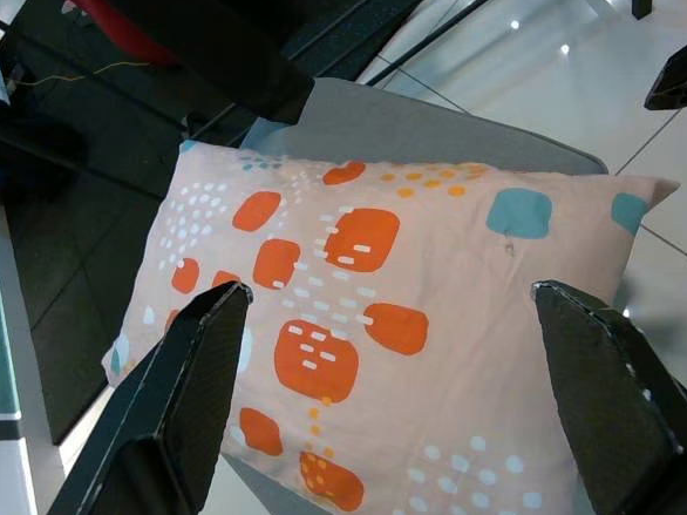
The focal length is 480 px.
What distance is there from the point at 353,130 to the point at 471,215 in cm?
32.0

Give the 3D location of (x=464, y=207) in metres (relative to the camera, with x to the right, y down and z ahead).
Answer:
(0.104, -0.044, 0.409)

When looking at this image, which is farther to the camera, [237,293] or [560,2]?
[560,2]

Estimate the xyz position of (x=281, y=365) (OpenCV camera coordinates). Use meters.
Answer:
(-0.054, 0.094, 0.424)

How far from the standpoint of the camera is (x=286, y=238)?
469mm

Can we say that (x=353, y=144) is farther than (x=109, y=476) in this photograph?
Yes

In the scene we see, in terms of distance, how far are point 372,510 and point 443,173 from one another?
0.958 ft

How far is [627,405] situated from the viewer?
0.251ft

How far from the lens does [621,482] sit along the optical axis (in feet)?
0.253

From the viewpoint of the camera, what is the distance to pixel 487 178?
16.63 inches

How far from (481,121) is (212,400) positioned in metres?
0.560

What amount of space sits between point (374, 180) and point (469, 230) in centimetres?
11.5

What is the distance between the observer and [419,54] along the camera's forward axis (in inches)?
46.48

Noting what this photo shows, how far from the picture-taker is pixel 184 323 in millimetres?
90

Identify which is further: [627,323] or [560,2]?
[560,2]

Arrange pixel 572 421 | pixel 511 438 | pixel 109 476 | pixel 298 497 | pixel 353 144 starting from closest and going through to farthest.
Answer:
pixel 109 476
pixel 572 421
pixel 511 438
pixel 298 497
pixel 353 144

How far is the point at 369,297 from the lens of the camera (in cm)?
40.0

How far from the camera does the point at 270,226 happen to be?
49.0 centimetres

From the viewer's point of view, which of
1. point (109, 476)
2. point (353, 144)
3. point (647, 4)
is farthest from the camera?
point (647, 4)

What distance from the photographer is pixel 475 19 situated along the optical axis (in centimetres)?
112.4

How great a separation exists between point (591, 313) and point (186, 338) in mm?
75

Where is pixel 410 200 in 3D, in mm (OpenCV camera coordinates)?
(60, -52, 427)

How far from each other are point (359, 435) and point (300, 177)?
0.274m
